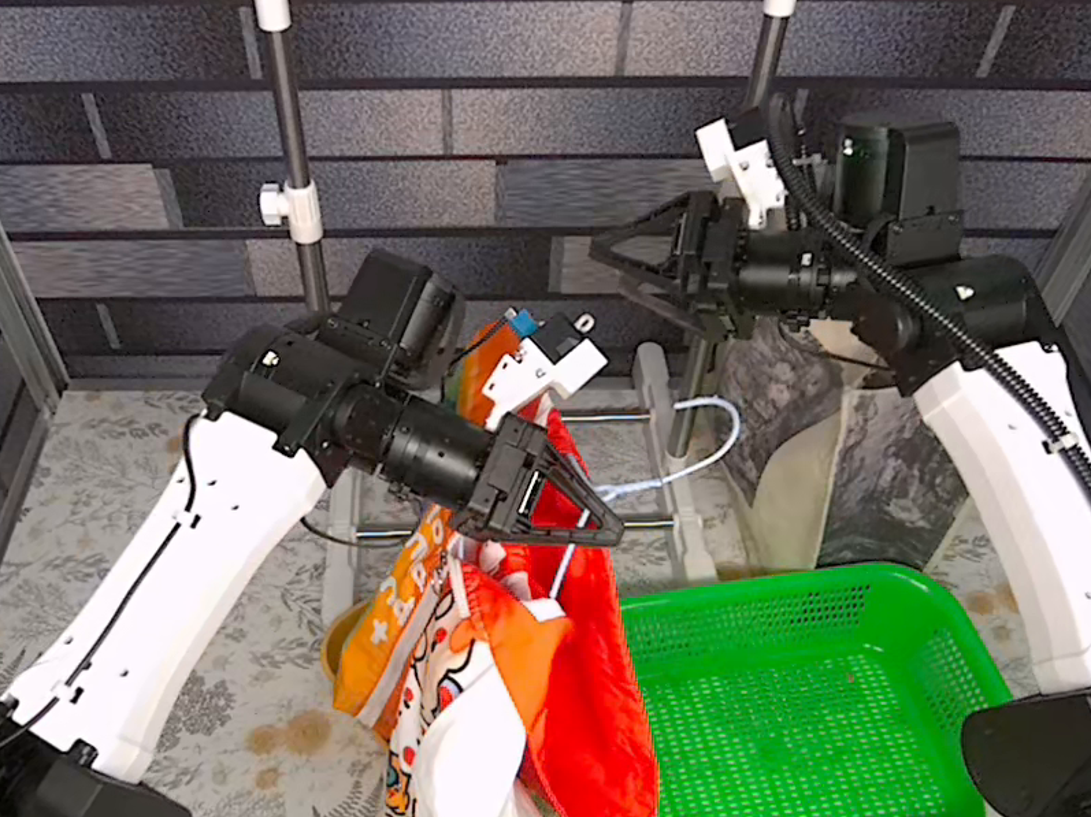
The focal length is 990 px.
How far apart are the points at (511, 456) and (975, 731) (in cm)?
30.5
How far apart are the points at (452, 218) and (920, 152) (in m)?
0.619
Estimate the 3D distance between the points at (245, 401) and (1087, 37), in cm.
90.2
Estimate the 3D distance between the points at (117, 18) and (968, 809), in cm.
106.4
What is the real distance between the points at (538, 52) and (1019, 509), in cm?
65.0
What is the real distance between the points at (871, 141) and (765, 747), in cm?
57.5
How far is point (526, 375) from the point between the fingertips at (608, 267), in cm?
13.5
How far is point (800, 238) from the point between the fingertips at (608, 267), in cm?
13.6
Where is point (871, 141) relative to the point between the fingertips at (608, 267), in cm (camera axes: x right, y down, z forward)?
13.4, -4.4, -13.8
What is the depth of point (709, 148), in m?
0.682
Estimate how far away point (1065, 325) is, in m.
1.157
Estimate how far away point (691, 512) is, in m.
1.069
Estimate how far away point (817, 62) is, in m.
0.969
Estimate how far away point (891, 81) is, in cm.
98.2
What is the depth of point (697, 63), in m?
0.969
